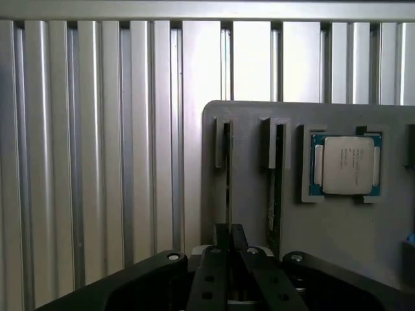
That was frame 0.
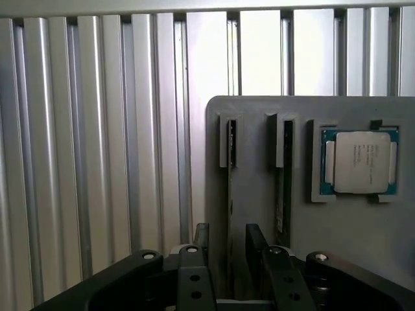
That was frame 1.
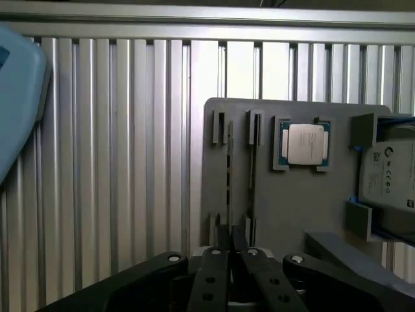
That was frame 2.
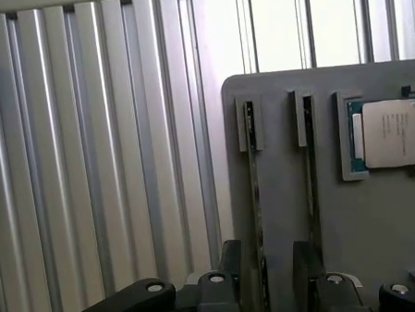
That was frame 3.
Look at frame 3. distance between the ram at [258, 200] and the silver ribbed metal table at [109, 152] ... 110 millimetres
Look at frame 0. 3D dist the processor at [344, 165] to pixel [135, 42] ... 183 millimetres
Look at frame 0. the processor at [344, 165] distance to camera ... 183 millimetres
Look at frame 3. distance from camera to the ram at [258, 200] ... 243 millimetres
